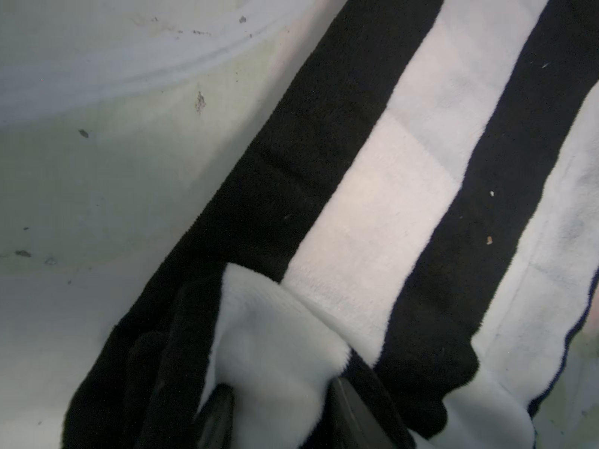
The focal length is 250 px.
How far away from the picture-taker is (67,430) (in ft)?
0.283

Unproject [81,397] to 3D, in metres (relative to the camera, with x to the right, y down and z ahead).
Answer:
(-0.084, 0.062, 0.089)

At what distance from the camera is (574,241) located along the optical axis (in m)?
0.186

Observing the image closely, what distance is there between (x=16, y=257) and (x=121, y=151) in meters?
0.053

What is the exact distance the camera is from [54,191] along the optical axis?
9.2 cm

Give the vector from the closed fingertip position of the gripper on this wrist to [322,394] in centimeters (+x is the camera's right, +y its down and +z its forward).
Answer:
(1.4, 0.0, -1.0)

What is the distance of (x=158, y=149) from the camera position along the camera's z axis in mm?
104

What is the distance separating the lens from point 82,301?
0.094 metres

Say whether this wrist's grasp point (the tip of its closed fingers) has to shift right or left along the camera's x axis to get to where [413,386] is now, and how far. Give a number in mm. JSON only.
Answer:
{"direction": "right", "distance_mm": 67}

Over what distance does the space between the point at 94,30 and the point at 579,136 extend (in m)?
0.286

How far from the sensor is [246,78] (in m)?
0.117

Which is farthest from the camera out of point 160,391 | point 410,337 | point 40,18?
point 410,337

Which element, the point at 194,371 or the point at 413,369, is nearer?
the point at 194,371

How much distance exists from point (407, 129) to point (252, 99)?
0.265ft

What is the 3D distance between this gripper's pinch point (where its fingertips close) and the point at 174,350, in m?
0.041

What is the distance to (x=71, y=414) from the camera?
0.287 ft

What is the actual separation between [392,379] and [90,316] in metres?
0.145

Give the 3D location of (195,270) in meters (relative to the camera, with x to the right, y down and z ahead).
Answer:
(-0.042, 0.017, 0.098)

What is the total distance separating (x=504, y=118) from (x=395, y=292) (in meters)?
0.123

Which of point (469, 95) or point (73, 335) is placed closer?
point (73, 335)

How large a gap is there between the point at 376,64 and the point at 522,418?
0.218m

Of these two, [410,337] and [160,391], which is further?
[410,337]

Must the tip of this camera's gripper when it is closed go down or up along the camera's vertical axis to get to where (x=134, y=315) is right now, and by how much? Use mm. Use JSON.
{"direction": "up", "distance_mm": 19}

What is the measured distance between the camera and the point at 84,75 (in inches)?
3.75

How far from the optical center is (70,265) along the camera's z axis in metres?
0.093

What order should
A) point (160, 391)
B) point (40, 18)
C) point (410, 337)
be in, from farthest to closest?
1. point (410, 337)
2. point (40, 18)
3. point (160, 391)

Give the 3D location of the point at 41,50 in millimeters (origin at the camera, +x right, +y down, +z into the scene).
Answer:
(-97, -61, 91)
